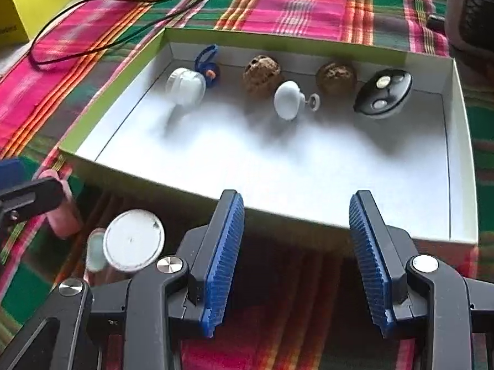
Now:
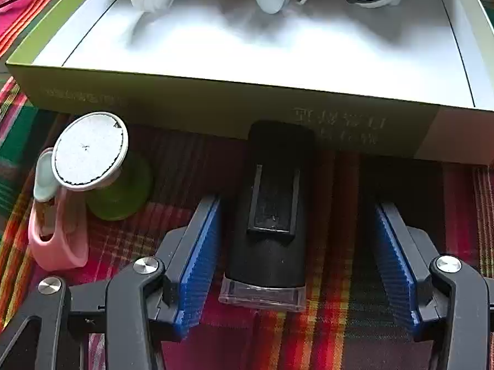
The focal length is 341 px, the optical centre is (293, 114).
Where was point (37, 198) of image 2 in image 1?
[89, 268]
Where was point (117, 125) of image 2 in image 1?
[156, 225]
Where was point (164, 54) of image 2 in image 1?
[193, 151]
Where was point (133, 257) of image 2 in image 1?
hidden
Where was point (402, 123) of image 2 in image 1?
hidden
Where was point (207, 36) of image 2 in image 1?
[230, 138]
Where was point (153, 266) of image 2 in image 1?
on the gripper
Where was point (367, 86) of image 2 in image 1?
hidden
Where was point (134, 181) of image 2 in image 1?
hidden
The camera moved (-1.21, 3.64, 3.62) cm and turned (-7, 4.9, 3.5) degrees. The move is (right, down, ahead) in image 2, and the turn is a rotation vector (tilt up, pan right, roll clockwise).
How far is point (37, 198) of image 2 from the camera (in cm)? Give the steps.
In image 1: (89, 268)
Lens distortion: too large to triangulate
Estimated depth ≈ 10.2 cm
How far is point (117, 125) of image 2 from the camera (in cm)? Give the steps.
In image 1: (156, 225)
Lens distortion: too large to triangulate
Estimated depth ≈ 11.3 cm
